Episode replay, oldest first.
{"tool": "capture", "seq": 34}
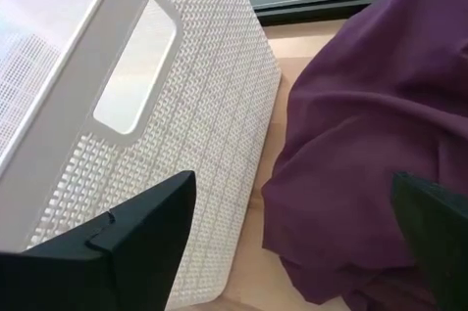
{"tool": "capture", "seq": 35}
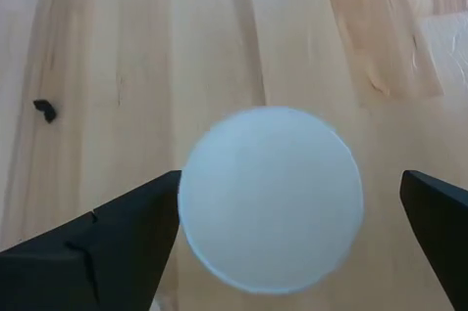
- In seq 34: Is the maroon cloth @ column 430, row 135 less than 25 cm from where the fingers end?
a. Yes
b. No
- a
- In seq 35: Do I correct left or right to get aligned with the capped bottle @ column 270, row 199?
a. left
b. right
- a
